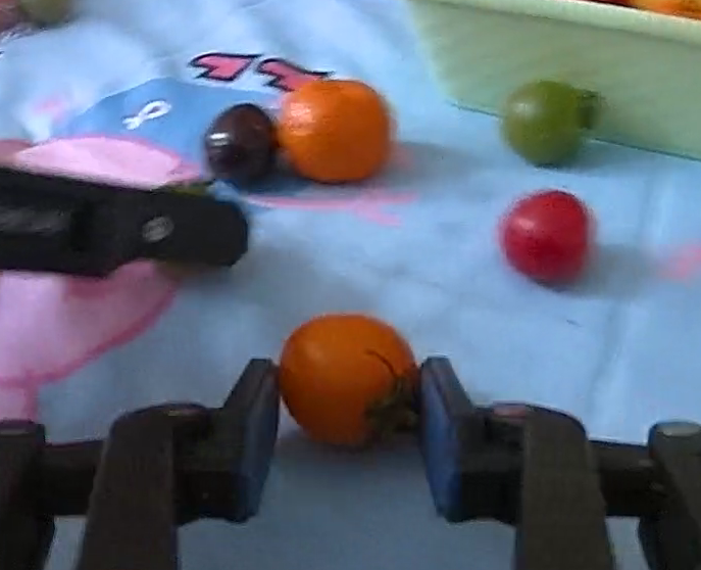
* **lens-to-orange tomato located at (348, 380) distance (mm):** 138
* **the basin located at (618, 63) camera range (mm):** 229
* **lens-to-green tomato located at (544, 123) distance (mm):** 236
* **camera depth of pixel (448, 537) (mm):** 143
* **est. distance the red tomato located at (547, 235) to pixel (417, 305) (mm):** 38
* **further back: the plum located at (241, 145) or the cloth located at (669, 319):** plum
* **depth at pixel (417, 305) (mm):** 198
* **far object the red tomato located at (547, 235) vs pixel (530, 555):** red tomato located at (547, 235)
